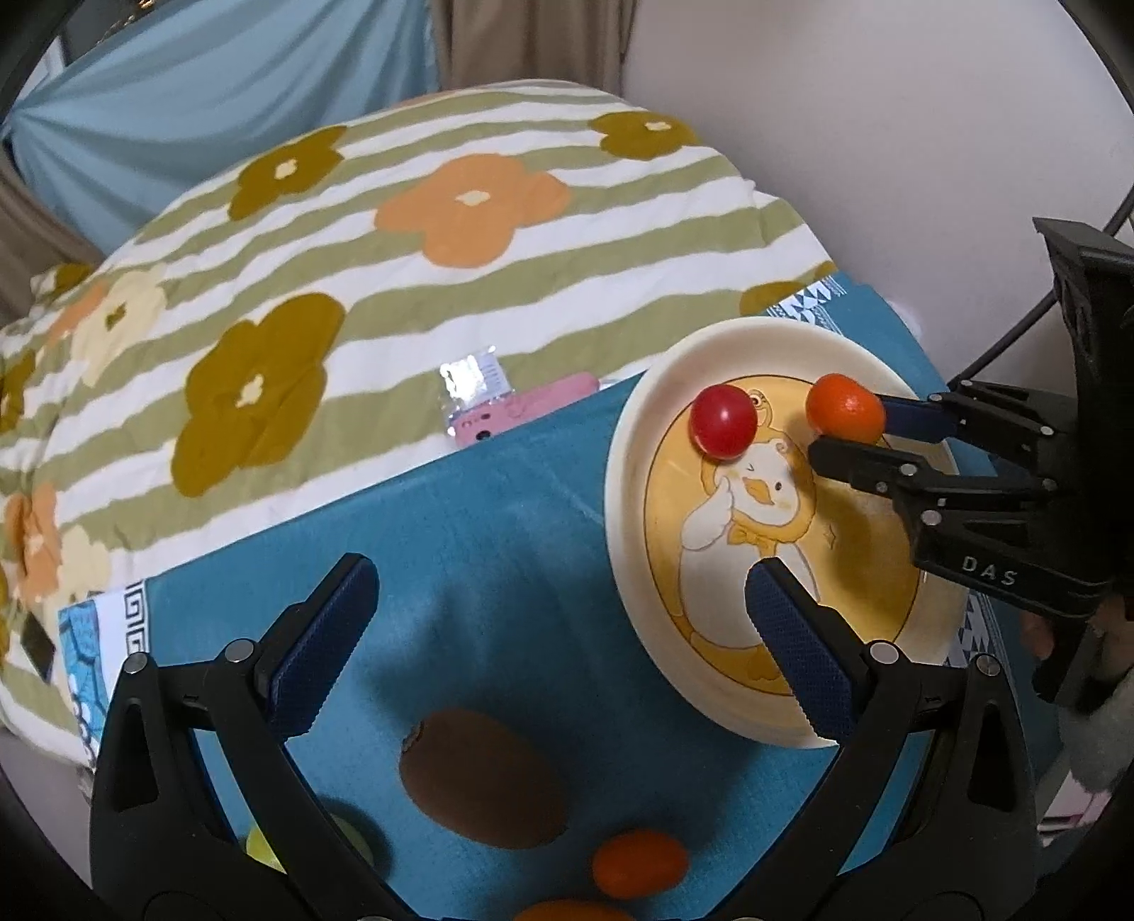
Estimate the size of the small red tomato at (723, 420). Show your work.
Physical span ≈ 3.3 cm
Opposite edges: (723, 384), (723, 460)
Span in pixels = 460 − 384 = 76 px
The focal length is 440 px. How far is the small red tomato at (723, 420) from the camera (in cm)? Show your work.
Depth = focal length × physical span ÷ span in pixels = 440 × 3.3 ÷ 76 = 19.1 cm
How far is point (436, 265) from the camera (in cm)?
51.1
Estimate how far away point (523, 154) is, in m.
0.636
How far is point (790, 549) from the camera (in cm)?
17.6
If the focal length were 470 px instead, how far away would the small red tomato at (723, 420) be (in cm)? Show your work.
Depth = focal length × physical span ÷ span in pixels = 470 × 3.3 ÷ 76 = 20.4 cm
